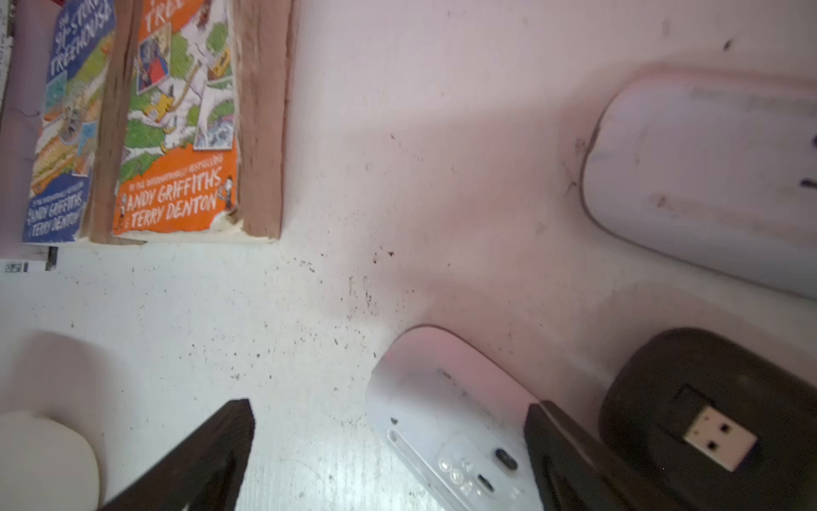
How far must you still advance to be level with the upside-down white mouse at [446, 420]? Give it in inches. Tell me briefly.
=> Around 0.4 in to go.
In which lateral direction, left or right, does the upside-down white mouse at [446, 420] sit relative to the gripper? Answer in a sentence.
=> Pretty sure it's right.
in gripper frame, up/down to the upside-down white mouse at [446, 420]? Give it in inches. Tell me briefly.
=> About 0.6 in down.
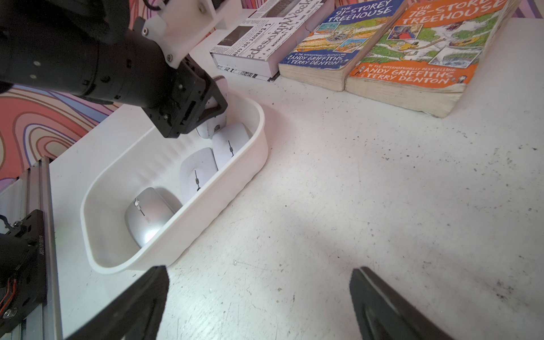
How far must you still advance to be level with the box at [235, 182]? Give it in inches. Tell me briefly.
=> Around 5.6 in to go.
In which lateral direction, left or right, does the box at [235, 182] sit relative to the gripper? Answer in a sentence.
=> Pretty sure it's left.
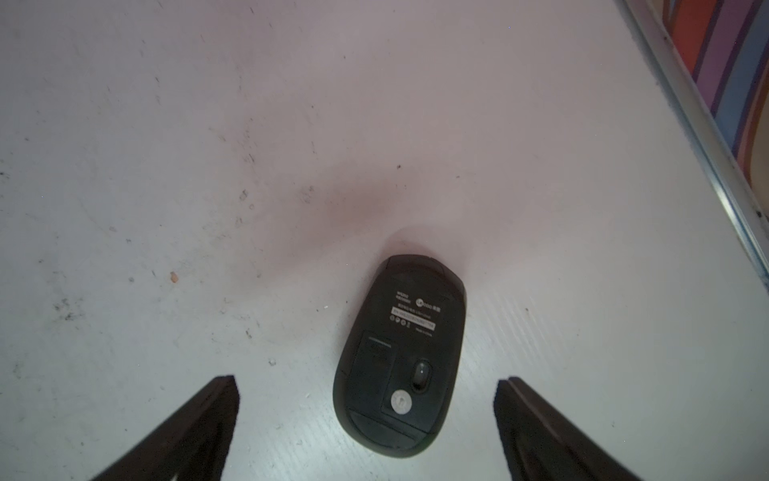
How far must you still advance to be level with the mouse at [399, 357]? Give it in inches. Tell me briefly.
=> Around 1.4 in to go.
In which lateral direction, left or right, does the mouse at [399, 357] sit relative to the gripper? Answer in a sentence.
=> Pretty sure it's right.
